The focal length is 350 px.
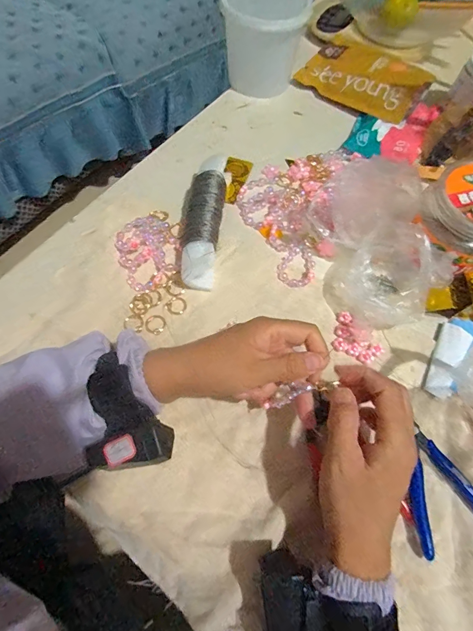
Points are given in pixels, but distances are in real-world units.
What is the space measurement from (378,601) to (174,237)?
0.401 m

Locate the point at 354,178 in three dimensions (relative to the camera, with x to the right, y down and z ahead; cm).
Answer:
(13.0, -15.1, 38.5)

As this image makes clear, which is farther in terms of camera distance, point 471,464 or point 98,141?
point 98,141

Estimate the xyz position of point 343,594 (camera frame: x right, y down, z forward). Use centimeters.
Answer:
(7.2, 18.9, 23.8)

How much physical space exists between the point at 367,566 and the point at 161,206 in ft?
1.413

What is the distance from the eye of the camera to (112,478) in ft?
1.068

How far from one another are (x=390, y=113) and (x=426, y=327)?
0.348 meters

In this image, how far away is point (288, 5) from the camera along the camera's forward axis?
1.589 ft

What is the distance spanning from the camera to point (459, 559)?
0.312 meters

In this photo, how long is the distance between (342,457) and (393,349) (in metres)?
0.180

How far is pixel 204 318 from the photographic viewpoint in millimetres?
405

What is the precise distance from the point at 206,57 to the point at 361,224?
92.9cm

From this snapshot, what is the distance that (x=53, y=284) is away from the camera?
16.21 inches

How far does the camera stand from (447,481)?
338 millimetres

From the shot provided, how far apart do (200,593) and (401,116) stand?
2.147ft

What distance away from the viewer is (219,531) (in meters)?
0.314

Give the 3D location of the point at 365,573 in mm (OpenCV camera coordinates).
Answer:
(88, 177, 241)

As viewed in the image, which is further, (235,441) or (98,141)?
(98,141)

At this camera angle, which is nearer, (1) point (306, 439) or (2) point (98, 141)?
(1) point (306, 439)

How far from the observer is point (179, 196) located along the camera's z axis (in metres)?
0.474

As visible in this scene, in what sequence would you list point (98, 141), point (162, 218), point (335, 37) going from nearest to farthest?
point (162, 218) → point (335, 37) → point (98, 141)

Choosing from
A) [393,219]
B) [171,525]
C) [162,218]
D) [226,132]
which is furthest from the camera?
[226,132]

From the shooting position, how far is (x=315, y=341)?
304 mm
